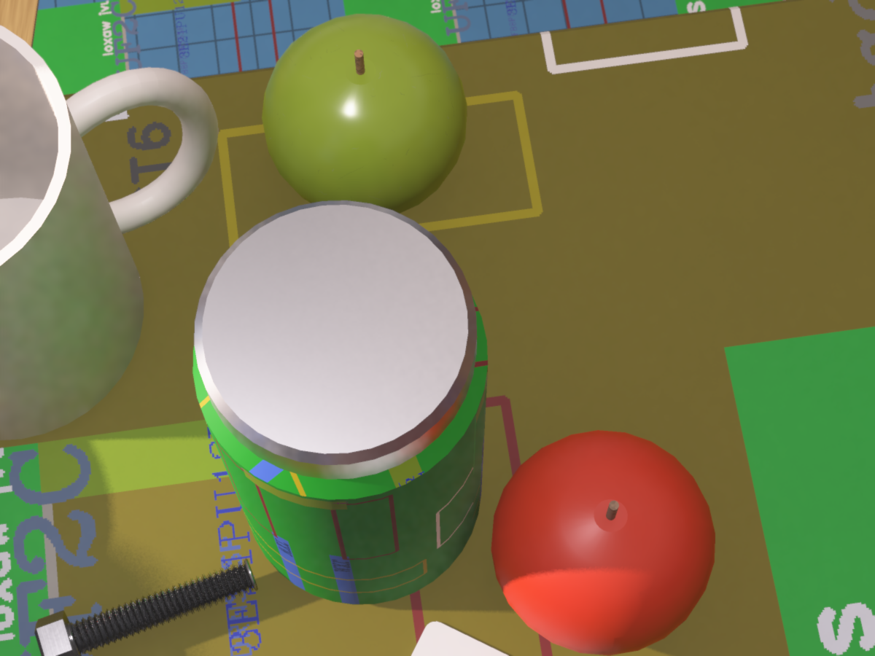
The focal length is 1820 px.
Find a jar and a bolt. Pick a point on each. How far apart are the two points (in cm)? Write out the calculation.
Jar: pixel (346, 396), depth ~ 39.5 cm
Bolt: pixel (139, 614), depth ~ 50.5 cm
Difference across the image ~ 9.0 cm
Depth difference = 50.5 - 39.5 = 11.0 cm
Total distance = sqrt(difference across the image**2 + depth difference**2) = sqrt(9.0**2 + 11.0**2) = 14.2 cm
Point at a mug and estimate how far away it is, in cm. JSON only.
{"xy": [76, 234], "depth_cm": 46.0}
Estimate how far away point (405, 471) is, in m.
0.41
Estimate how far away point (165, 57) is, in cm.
157.0
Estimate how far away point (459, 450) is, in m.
0.42
